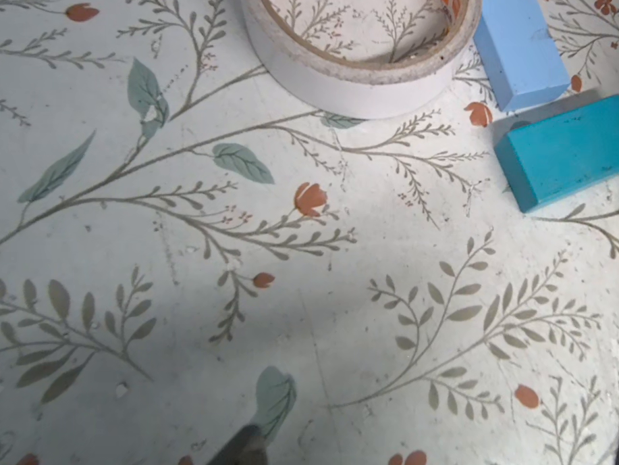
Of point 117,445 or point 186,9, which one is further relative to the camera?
point 186,9

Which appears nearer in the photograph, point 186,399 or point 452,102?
point 186,399

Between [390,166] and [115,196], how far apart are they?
0.09 m

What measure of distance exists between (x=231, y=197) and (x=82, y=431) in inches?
2.92

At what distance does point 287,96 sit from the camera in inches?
7.08

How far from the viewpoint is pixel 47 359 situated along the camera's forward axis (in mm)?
162

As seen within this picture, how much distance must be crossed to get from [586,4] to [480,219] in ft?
0.41

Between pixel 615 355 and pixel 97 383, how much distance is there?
0.569 feet

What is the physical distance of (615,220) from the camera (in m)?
0.17

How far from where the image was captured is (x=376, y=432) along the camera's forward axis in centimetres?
15.2

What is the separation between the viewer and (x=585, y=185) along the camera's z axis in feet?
0.50

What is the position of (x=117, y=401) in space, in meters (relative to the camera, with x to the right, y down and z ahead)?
(-0.052, 0.045, 0.158)

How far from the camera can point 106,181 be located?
0.17 m

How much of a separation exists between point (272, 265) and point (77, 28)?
0.11 m

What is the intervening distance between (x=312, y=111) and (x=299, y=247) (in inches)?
1.97

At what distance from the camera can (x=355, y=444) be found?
15.1 centimetres

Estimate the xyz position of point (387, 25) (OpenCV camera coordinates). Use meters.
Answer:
(0.033, -0.083, 0.188)

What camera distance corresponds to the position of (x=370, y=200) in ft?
0.56

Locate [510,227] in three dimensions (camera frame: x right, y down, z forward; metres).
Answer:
(0.078, -0.001, 0.166)

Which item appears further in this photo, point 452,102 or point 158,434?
point 452,102

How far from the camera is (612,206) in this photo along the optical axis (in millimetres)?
166
